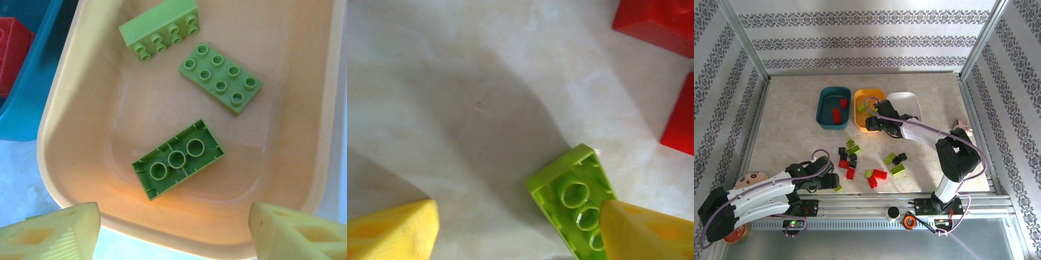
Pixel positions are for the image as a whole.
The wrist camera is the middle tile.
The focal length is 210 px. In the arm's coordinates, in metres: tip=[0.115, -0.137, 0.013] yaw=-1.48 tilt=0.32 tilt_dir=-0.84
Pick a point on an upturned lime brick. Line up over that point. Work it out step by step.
Upturned lime brick: pixel (570, 197)
Going straight down, the gripper lands at: (515, 203)
Offset right in the picture ≈ 0.023 m
Offset up in the picture ≈ 0.003 m
Picture right, in the arm's axes = (cos(yaw), sin(yaw)) = (cos(-1.48), sin(-1.48)) = (0.091, -0.996)
Picture up, in the arm's axes = (-sin(yaw), cos(yaw)) = (0.996, 0.091)
Move = offset right × picture right + offset up × picture up = 0.023 × (0.091, -0.996) + 0.003 × (0.996, 0.091) = (0.005, -0.023) m
Goal = tip + move = (0.115, -0.137) + (0.005, -0.023) = (0.120, -0.160) m
Length of the move = √(0.005² + (-0.023)²) = 0.024 m
Lined up before moving (within 0.02 m)? 0.024 ≥ 0.02, so no
